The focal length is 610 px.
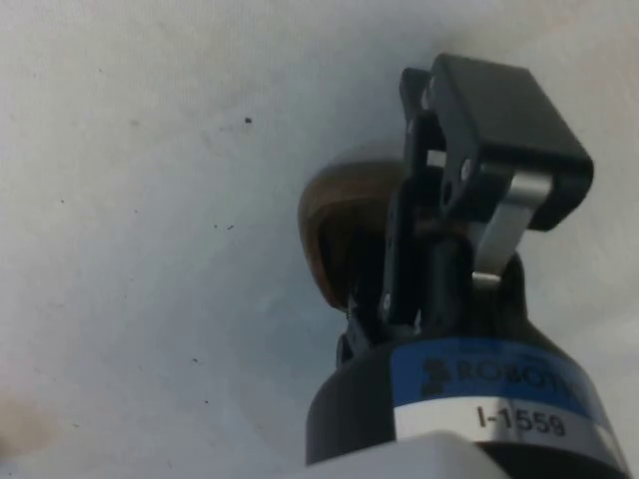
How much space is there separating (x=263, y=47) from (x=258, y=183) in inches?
2.61

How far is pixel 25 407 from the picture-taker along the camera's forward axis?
42.4 centimetres

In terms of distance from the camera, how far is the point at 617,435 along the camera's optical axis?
1.466 feet

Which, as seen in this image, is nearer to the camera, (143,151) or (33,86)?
(33,86)

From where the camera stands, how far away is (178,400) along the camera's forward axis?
1.362ft

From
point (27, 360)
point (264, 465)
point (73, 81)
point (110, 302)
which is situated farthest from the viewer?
point (264, 465)

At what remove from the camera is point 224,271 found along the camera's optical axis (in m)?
0.321

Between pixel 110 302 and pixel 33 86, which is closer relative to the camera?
pixel 33 86

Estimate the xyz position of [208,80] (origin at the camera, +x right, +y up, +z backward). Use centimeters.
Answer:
(-4.4, 6.7, -23.9)

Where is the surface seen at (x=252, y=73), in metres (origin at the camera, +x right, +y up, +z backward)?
(-0.027, 0.069, -0.237)

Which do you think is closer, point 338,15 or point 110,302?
point 338,15

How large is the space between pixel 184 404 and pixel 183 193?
0.636 ft

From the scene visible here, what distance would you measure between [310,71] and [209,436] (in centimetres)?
31.0

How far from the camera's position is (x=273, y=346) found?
0.370 m

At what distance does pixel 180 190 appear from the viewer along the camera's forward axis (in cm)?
28.0

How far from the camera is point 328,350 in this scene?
0.372 meters

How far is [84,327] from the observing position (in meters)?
0.357

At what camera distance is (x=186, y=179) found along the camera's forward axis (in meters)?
0.275

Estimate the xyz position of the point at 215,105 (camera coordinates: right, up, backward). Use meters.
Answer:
(-0.043, 0.059, -0.247)

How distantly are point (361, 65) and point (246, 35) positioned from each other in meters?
0.045

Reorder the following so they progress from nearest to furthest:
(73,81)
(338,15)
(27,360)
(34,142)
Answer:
(338,15), (73,81), (34,142), (27,360)

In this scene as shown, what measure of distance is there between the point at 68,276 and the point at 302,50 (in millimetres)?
182

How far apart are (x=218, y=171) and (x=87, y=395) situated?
22.3 centimetres
